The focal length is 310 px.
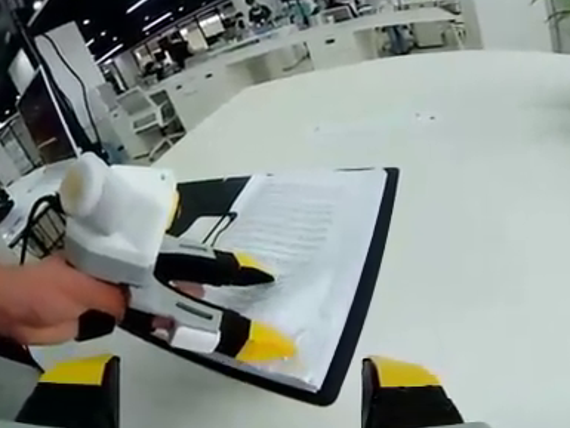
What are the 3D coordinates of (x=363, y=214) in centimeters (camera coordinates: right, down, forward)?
(9.1, 0.0, 35.4)

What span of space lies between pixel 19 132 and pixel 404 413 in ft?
19.249

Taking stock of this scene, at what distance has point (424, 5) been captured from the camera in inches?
142.13

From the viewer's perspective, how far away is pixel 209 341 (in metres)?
0.190

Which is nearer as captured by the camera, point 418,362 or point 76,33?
point 418,362

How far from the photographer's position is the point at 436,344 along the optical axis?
211mm

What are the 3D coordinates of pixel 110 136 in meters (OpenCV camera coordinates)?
(-2.229, -1.039, 3.531)

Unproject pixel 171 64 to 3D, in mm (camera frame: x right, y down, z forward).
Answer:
(-1786, -2508, 4509)

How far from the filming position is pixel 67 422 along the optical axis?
0.072m

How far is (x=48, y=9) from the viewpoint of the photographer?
2752 millimetres

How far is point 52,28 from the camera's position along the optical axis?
3.256 metres

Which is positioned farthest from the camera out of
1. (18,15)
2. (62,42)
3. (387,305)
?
(62,42)

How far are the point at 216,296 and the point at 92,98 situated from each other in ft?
13.480

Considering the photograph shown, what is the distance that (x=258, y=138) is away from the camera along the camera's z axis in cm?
68.0

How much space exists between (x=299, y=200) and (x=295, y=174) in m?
0.075

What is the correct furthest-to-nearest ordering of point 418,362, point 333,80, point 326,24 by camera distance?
point 326,24 → point 333,80 → point 418,362

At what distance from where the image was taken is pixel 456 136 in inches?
17.01

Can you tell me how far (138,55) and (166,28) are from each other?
0.710m

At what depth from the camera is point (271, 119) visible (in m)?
0.760

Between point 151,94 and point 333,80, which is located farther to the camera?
point 151,94

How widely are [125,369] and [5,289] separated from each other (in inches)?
6.87

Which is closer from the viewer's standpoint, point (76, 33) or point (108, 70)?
point (76, 33)

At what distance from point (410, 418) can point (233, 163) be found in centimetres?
56.3
